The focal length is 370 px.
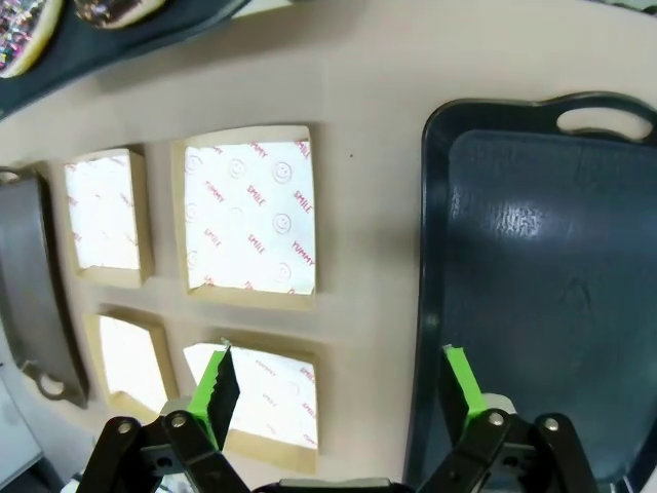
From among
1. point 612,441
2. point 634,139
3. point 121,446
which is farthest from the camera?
point 612,441

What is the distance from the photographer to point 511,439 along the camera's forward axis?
0.289ft

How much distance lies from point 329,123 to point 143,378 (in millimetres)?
384

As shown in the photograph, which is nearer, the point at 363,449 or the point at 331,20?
the point at 331,20

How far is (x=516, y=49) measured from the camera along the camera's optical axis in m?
0.229

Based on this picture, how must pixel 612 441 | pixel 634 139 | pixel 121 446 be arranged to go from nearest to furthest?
pixel 121 446 < pixel 634 139 < pixel 612 441

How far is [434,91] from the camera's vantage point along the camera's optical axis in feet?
0.842

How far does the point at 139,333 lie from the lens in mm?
388

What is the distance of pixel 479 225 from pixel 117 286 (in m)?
0.380

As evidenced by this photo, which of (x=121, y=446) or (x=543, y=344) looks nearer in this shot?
(x=121, y=446)

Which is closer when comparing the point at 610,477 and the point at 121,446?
the point at 121,446

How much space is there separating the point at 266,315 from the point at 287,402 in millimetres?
98

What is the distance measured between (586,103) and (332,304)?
0.261 meters

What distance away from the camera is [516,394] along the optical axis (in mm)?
287

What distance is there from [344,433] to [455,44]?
37.5 cm

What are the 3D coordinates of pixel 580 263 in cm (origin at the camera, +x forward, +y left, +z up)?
(24.7, -19.9, -0.7)

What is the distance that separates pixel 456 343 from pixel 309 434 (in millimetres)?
192

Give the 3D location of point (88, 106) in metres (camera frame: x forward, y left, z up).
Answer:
(0.358, 0.290, 0.179)

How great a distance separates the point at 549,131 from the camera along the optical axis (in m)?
0.231

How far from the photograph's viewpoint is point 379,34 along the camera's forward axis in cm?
25.7

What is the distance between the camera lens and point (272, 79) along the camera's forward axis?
0.290 m

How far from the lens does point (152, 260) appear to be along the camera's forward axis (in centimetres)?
37.3

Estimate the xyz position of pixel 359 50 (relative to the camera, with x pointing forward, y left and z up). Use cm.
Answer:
(26.5, -2.4, 16.2)
